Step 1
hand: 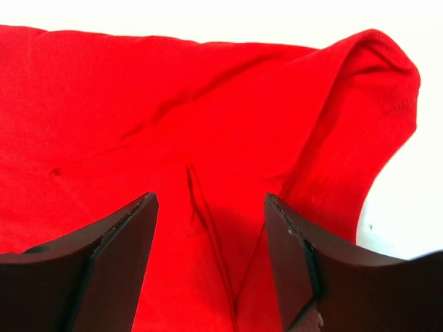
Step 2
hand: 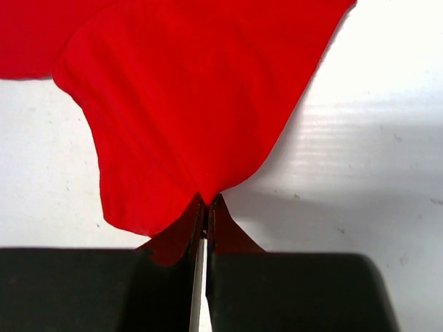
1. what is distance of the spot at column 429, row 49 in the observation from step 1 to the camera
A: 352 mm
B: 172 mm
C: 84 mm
B: 172 mm
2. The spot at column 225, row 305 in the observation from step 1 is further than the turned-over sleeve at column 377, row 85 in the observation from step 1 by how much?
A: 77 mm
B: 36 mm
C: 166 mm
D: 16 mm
B: 36 mm
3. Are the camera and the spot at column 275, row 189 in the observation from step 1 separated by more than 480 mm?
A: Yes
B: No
B: No
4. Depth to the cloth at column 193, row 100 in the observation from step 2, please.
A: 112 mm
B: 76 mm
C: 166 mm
C: 166 mm
